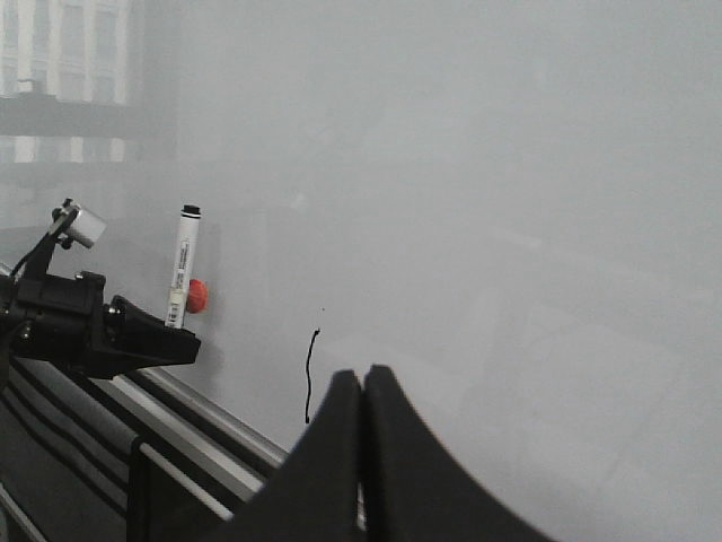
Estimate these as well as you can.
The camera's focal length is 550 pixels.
<question>How far does the point at <493, 28> lie from the point of view of this shot? In mm, please. Use a full sentence.</question>
<answer>The camera's distance to the point at <493, 28> comes out to 308mm.</answer>
<question>Please give distance of the point at <306, 424> from the point at <315, 18>. In mm, please. Use a full sentence.</question>
<answer>The point at <306, 424> and the point at <315, 18> sit about 309mm from each other.</answer>
<question>Find the real distance, not the image one, between the point at <299, 164> and the point at <493, 28>. In mm, please. Use a full sentence.</question>
<answer>The Euclidean distance from the point at <299, 164> to the point at <493, 28> measures 171mm.</answer>
<question>Find the depth of the point at <315, 18>. In mm, please. Use a full sentence.</question>
<answer>Along the camera's viewing axis, the point at <315, 18> is 385mm out.</answer>
